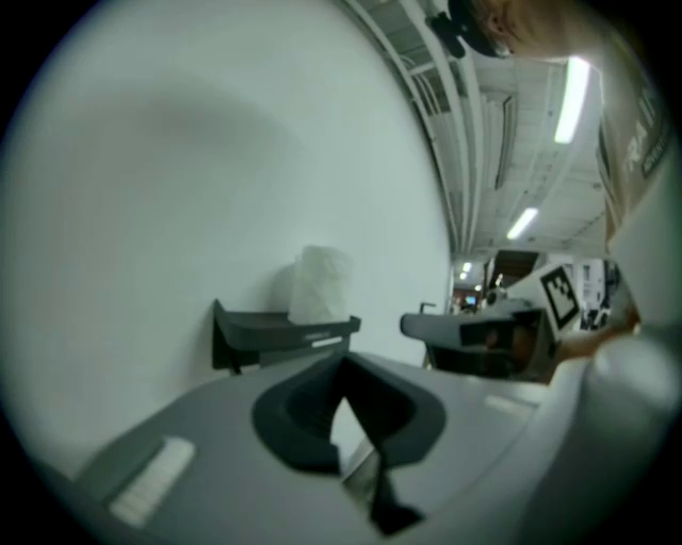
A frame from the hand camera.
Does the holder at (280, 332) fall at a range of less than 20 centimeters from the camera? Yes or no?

yes

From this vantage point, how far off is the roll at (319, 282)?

It's about 18.7 centimeters away.

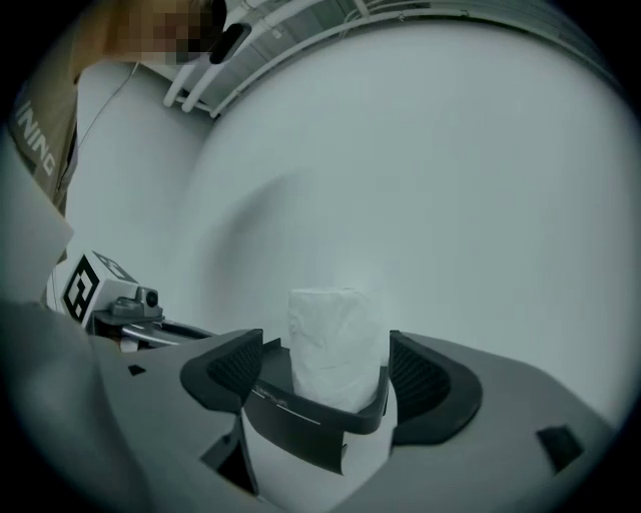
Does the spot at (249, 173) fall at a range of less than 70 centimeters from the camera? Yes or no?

yes

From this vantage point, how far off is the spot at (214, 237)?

It's about 40.2 centimeters away.

